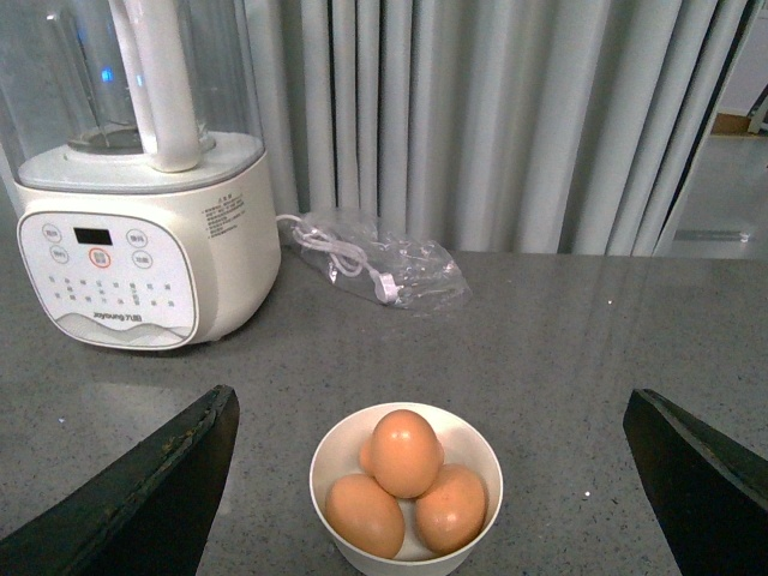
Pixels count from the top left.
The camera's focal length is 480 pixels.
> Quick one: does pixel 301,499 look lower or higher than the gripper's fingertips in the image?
Lower.
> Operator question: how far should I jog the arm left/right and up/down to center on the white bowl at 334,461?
4.2 cm to the left, then 18.3 cm down.
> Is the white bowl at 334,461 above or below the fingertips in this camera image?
Below.
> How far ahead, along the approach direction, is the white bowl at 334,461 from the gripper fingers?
14.1 cm.
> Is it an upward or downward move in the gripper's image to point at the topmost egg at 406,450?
Down.
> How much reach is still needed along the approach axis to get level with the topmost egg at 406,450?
11.7 cm.
